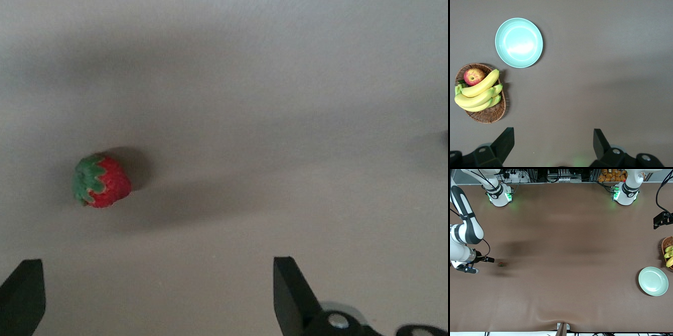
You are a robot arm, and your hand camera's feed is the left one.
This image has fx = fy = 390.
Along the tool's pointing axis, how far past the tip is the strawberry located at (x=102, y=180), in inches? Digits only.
2.4
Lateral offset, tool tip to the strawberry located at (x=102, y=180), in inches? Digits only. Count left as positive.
+1.4
